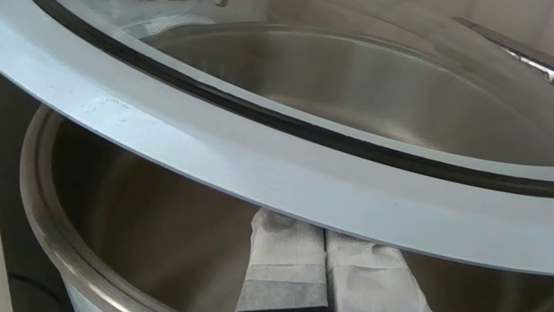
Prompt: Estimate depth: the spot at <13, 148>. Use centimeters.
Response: 39.5 cm

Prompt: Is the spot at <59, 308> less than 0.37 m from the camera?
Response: yes

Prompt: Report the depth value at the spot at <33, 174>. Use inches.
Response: 7.0 in

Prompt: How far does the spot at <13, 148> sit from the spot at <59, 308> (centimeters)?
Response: 20.7 cm

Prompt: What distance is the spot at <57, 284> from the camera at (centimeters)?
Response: 27.0 cm

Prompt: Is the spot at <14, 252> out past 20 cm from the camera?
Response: yes

